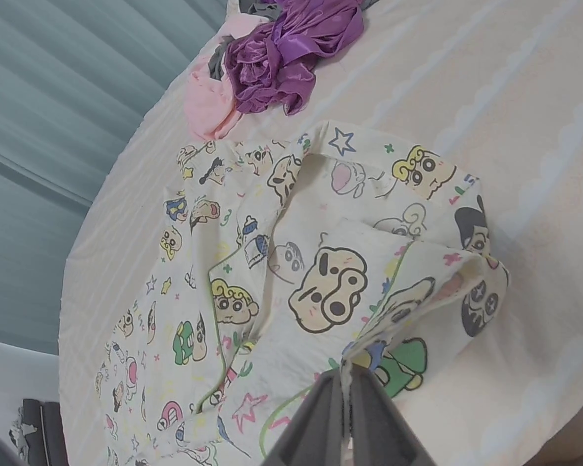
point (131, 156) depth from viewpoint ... 87.4 cm
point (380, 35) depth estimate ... 27.1 cm
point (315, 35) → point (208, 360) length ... 39.6 cm
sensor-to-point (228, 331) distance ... 21.2 cm
